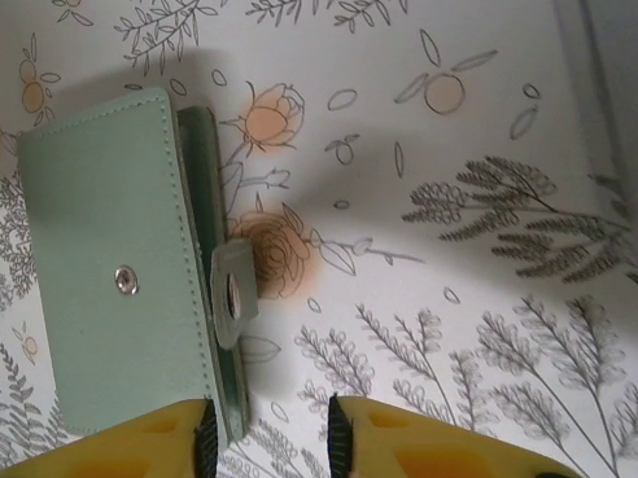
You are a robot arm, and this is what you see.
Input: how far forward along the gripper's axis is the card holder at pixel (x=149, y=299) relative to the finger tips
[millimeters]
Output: ~56 millimeters.
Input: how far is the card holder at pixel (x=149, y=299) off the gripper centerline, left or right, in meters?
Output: Left: 0.035 meters.
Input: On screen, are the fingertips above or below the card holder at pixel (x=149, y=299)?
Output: Below.
